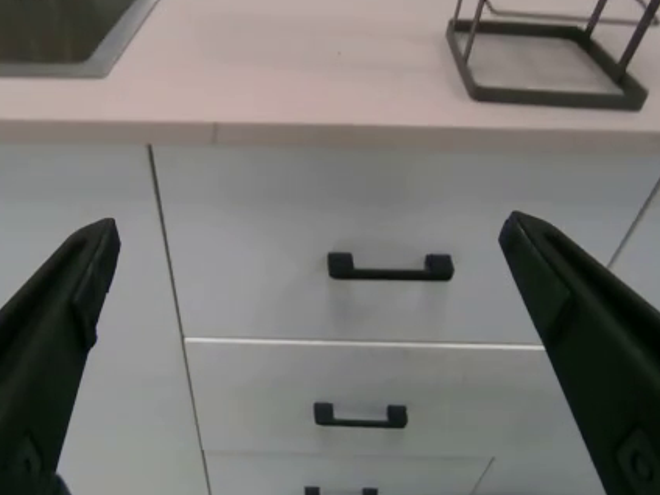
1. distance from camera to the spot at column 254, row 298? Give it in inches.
about 17.6 in
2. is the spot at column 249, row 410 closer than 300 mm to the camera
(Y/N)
N
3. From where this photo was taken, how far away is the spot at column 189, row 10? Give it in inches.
about 20.1 in
